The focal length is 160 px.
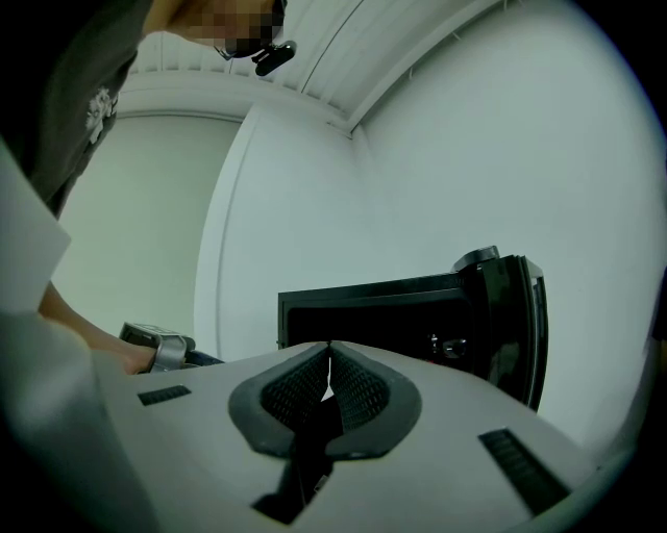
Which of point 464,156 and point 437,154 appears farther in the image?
point 437,154

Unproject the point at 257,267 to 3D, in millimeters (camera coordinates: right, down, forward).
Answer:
(-344, 15, 680)

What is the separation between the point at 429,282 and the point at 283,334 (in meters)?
0.285

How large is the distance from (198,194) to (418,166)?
1394 millimetres

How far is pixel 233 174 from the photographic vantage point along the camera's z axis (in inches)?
27.64

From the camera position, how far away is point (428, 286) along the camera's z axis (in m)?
0.196

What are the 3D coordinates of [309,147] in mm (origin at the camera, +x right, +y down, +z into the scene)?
(-184, -888, 1032)

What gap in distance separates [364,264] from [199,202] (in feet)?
3.631

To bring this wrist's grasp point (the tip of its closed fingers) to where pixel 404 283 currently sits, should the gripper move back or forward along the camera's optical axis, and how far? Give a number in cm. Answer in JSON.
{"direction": "forward", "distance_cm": 10.9}

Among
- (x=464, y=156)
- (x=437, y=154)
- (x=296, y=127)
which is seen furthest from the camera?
(x=296, y=127)

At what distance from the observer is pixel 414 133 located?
0.834 meters

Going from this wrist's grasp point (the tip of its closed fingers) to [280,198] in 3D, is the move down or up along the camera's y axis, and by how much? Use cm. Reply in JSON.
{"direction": "up", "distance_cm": 42.1}

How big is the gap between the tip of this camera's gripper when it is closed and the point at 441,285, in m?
0.173

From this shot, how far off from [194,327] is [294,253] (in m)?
0.557

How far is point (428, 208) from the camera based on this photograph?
80.1 centimetres

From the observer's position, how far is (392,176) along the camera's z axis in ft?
3.303

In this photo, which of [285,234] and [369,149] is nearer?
[285,234]

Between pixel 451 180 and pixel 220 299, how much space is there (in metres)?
1.258

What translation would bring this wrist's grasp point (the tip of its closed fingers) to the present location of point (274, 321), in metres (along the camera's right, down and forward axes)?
(-0.253, 0.202, 0.548)

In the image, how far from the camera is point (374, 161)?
3.710ft

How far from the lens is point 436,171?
743 mm

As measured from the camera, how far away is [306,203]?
0.900 metres

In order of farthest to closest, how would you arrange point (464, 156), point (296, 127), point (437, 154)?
point (296, 127) > point (437, 154) > point (464, 156)

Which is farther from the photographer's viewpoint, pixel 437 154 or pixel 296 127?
pixel 296 127

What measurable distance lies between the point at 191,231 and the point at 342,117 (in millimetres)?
1625

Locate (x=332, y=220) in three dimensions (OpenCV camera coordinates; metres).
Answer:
(-0.001, -0.273, 0.963)

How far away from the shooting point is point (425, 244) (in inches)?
32.24
